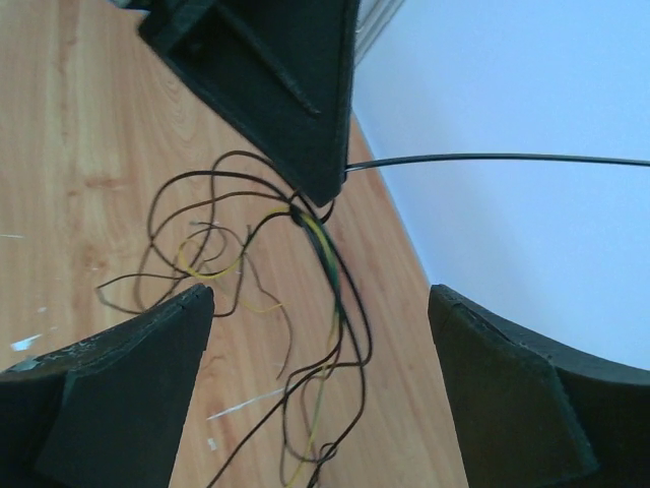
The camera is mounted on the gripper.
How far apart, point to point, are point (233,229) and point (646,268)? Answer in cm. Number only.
43.5

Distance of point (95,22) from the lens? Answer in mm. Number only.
506

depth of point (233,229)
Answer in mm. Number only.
447

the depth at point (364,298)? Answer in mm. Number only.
499

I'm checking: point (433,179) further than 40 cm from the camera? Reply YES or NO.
YES

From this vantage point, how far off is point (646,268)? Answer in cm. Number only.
39.8

